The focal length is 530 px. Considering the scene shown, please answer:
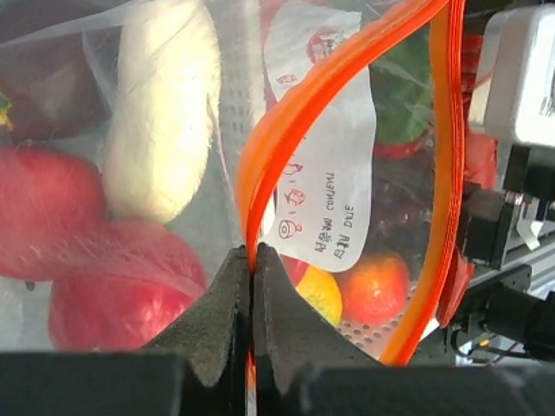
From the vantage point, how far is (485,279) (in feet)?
2.303

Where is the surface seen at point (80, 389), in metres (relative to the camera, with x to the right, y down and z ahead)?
(-0.012, 0.011, 0.032)

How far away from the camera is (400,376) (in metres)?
0.034

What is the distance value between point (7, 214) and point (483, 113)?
0.721 feet

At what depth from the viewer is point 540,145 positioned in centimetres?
16.8

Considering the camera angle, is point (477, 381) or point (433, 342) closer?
point (477, 381)

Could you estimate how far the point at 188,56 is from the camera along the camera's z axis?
0.234m

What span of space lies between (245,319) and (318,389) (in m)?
0.065

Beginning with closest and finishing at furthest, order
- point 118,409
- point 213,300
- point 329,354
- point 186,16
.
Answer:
point 118,409, point 329,354, point 213,300, point 186,16

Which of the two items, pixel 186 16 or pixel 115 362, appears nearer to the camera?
pixel 115 362

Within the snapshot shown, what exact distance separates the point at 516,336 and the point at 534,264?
0.557 ft

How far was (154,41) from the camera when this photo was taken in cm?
23.4

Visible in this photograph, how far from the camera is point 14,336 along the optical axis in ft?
1.066

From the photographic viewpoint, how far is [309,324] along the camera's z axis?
3.64 inches

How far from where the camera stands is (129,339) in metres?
0.230

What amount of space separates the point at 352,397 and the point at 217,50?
0.220m

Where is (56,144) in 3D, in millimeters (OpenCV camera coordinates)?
(-113, -32, 265)

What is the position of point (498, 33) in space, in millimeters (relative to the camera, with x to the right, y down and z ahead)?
(74, -58, 177)

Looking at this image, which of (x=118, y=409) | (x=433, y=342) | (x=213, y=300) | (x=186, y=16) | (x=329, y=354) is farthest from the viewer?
(x=433, y=342)

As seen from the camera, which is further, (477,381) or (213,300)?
(213,300)

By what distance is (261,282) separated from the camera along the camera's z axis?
0.115 meters

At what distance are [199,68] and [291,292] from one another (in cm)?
15.2
